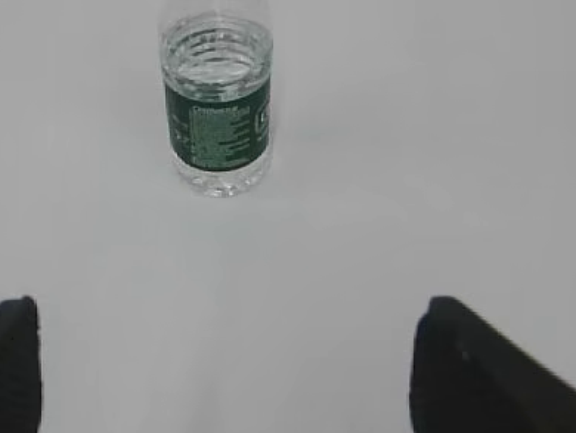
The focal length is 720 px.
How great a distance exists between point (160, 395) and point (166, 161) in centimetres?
15.1

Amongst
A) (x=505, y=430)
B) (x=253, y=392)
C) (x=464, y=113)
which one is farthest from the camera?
(x=464, y=113)

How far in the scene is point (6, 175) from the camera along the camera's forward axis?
42.6cm

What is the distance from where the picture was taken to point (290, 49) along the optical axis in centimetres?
51.1

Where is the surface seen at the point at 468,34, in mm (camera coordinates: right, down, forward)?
(129, -131, 527)

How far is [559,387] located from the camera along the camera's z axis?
0.094 m

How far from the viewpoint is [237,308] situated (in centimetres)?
37.8

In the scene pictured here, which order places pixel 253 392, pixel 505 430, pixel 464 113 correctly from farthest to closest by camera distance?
pixel 464 113, pixel 253 392, pixel 505 430

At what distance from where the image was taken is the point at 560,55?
1.694ft

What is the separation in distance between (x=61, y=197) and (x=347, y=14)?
0.257m

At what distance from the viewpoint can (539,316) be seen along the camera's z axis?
384 millimetres

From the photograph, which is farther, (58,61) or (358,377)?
(58,61)

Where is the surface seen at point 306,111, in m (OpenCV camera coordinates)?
(0.012, -0.069, 0.473)

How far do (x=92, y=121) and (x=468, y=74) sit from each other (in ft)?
0.837

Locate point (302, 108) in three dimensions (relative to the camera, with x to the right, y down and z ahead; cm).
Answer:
(0.9, -7.1, 47.5)

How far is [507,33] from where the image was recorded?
53.0cm

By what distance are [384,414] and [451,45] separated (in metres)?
0.283

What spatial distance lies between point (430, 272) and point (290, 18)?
234 millimetres

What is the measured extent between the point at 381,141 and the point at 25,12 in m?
0.283

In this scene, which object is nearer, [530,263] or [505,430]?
[505,430]

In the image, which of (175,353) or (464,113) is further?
(464,113)

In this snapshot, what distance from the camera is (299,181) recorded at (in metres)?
0.436

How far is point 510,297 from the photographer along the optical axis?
15.38 inches
